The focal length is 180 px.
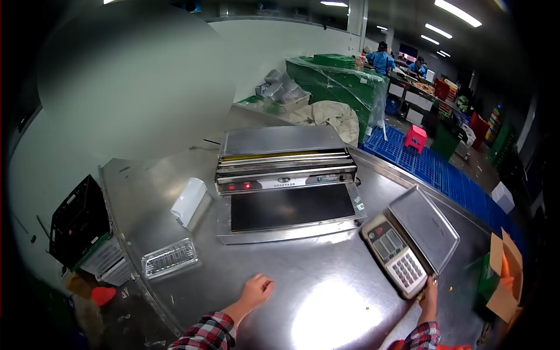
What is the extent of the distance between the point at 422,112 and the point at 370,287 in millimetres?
3983

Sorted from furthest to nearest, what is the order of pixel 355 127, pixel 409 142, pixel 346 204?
1. pixel 409 142
2. pixel 355 127
3. pixel 346 204

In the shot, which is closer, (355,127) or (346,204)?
(346,204)

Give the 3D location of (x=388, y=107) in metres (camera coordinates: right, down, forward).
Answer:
(2.182, -1.408, 3.084)

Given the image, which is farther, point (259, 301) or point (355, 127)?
point (355, 127)

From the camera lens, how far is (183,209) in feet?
1.924

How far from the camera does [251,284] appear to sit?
428 millimetres

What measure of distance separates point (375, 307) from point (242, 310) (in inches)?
15.99

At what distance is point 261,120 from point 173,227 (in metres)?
0.858

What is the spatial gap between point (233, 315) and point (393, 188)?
84.5cm

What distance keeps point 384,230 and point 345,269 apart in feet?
0.634

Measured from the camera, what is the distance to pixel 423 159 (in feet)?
6.352

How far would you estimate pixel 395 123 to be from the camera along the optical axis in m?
2.870

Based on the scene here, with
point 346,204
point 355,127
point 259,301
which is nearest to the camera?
point 259,301

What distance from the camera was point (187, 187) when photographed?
64.1 centimetres

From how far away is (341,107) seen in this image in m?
1.791

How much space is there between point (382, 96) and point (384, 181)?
1505 millimetres

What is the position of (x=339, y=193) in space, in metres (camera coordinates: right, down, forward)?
(0.195, 0.062, 0.603)

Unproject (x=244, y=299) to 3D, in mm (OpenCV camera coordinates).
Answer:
(-106, 333, 389)

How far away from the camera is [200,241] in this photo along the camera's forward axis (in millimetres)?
561

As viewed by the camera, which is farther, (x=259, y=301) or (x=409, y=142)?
(x=409, y=142)

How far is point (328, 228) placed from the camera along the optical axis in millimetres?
572

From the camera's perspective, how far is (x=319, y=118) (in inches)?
72.41
